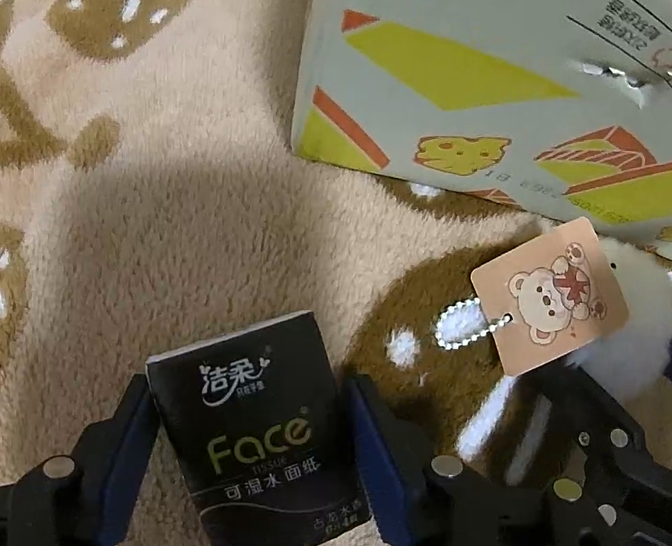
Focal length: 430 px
Prompt: How far into the scene is the black tissue pack seen at (x=261, y=445), counting from the camera? I need it in cm. Return JSON.
Response: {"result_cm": 9.8}

Prompt: the depth at the rug seen at (x=133, y=210)? I need it in cm. Return JSON.
Response: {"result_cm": 13.2}

Prompt: From this vantage point, how far off is the spot at (x=187, y=335)? I need it in cm. Return JSON.
Response: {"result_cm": 12.5}

